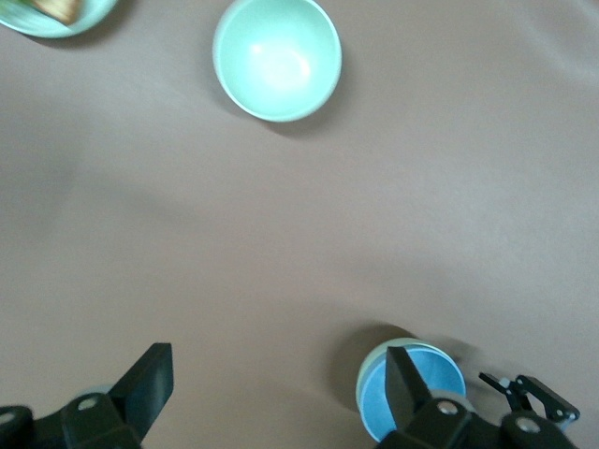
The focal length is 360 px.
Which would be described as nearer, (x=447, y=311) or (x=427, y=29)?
(x=427, y=29)

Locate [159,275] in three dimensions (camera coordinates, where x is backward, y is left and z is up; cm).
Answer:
(-48.0, 19.0, -6.2)

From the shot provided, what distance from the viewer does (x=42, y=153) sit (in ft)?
1.49

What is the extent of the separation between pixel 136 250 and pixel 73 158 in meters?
0.14

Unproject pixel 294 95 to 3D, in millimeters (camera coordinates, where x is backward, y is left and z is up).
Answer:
(-429, 10, 157)

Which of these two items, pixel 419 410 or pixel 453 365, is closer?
pixel 419 410

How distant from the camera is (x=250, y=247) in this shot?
47.5 cm

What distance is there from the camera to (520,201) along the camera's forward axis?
0.47 m

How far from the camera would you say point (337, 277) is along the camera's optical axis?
0.48 m

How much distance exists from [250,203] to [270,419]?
12.08 inches

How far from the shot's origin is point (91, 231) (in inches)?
18.51

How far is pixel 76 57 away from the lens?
43.9 centimetres

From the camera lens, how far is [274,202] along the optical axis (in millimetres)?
466

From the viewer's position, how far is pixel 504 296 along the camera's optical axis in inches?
19.14

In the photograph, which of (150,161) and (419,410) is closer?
(419,410)

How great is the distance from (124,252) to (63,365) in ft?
0.62

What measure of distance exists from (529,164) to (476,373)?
11.49 inches
